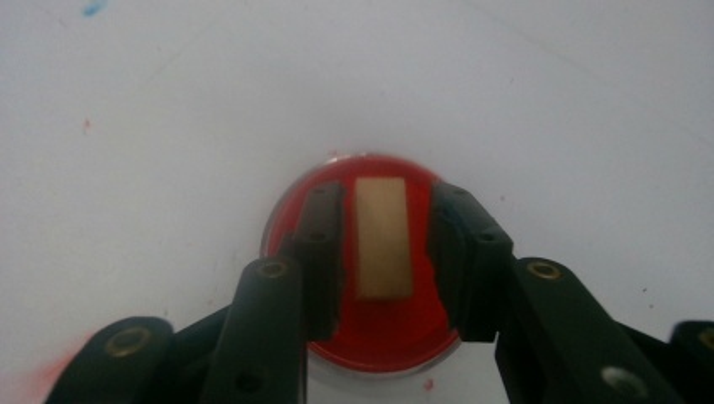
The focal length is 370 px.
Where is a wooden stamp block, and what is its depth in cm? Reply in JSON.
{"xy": [383, 238], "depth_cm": 9.8}
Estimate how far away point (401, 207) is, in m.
0.10
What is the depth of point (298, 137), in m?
0.15
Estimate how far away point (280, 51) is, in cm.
16.7
